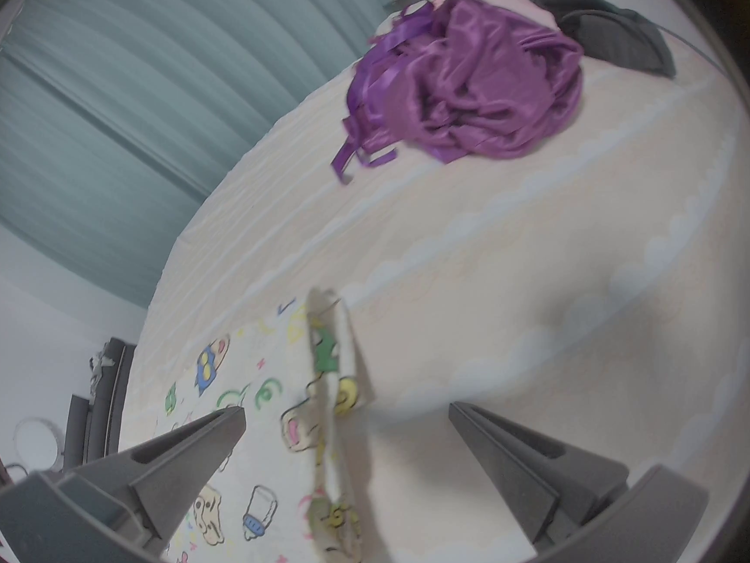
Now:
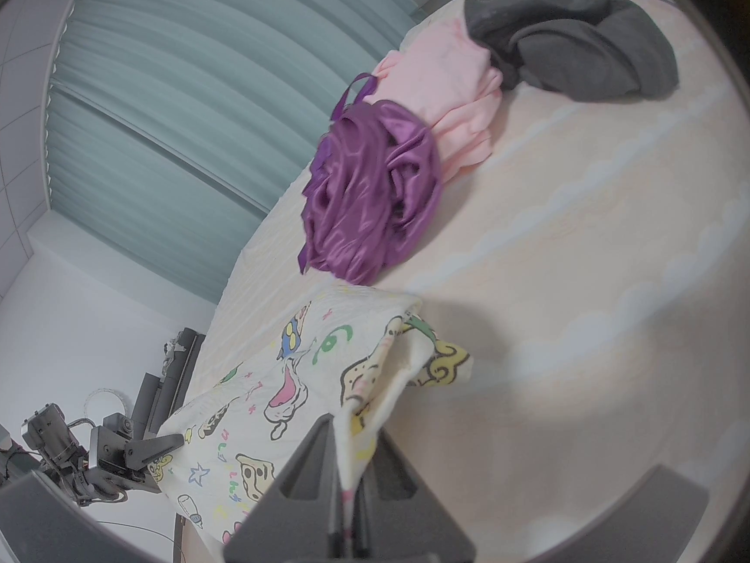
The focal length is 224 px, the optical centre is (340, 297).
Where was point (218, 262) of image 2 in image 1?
[151, 259]
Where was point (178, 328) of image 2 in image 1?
[105, 339]
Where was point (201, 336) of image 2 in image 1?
[131, 347]
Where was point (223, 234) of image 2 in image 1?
[157, 223]
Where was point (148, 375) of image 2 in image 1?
[75, 398]
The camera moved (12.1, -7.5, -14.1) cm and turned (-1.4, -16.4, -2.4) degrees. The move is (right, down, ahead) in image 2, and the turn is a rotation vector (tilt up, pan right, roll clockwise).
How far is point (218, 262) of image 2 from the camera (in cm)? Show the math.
In image 1: (151, 259)
Lens distortion: too large to triangulate
Estimated depth ≈ 201.6 cm
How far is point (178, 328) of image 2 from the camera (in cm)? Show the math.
In image 1: (105, 339)
Lens distortion: too large to triangulate
Estimated depth ≈ 224.1 cm
